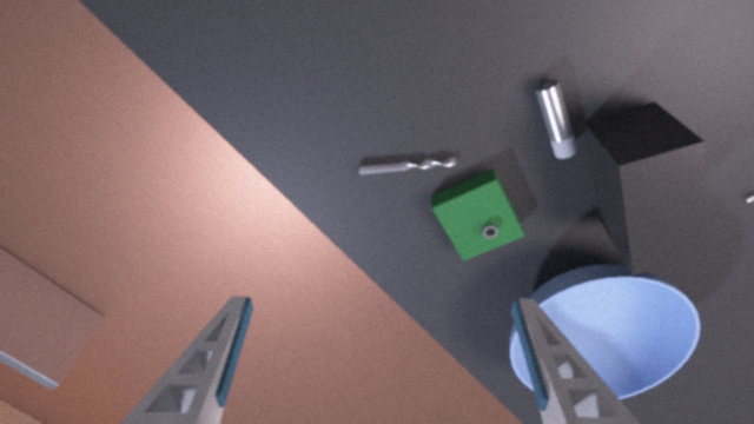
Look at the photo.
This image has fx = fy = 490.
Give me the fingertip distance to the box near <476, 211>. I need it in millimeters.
328 millimeters
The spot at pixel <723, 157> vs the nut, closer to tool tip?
The nut
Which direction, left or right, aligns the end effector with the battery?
Right
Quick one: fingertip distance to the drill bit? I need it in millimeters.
315 millimeters
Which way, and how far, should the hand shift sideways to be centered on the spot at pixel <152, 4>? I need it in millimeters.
176 millimeters to the left
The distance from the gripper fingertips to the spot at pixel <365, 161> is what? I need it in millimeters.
321 millimeters
